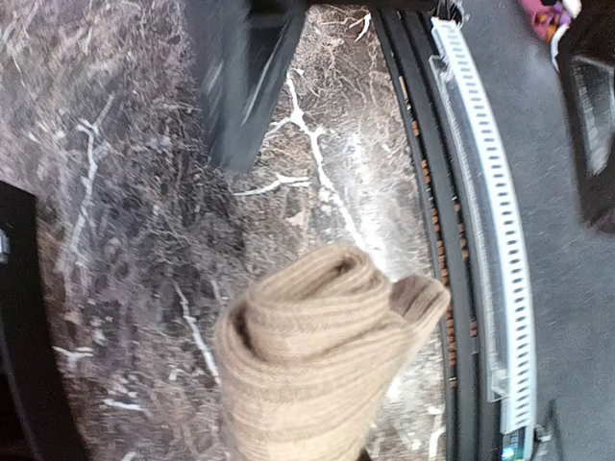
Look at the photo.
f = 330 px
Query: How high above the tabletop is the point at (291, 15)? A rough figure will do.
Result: around 205 millimeters
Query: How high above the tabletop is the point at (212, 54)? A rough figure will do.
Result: around 232 millimeters
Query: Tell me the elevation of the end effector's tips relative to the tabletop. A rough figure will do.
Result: around 195 millimeters
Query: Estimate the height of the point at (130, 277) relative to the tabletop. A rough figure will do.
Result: around 0 millimeters
